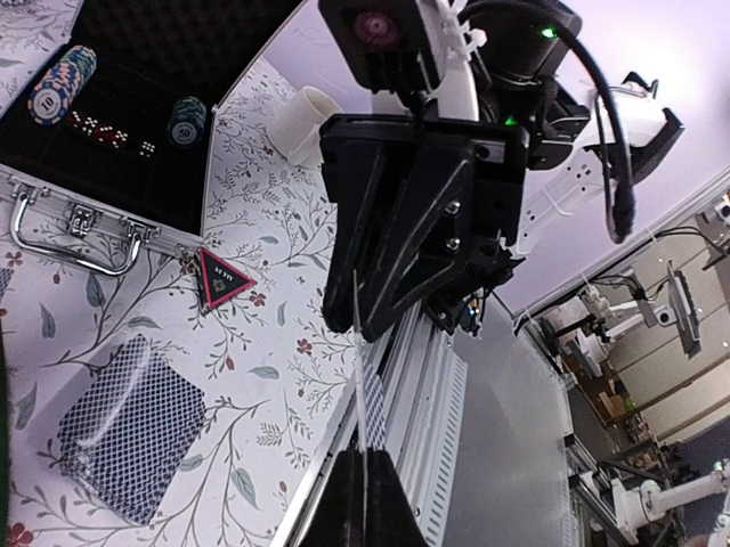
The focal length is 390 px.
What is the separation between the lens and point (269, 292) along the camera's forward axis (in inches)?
14.48

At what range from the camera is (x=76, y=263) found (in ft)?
0.737

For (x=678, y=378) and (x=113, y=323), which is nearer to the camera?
(x=113, y=323)

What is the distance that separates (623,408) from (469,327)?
5537mm

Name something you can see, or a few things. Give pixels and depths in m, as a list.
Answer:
- cream mug [306, 120]: 0.492 m
- open silver case [69, 217]: 0.234 m

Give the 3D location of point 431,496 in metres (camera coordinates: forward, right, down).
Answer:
(0.355, 0.073, 0.238)

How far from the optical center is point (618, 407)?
4470 millimetres

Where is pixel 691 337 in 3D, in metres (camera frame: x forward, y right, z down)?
(0.604, 0.692, 0.146)

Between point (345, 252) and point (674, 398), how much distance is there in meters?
6.278

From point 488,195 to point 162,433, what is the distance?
22.5 centimetres

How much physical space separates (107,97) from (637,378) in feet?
19.277

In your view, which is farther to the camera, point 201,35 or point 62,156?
point 201,35

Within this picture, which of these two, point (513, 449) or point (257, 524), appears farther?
point (513, 449)

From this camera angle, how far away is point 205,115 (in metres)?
0.387

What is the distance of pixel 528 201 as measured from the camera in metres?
0.500

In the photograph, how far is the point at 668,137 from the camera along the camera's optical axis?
325 mm

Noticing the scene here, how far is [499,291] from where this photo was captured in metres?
0.867

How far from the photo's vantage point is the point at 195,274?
31.2 centimetres
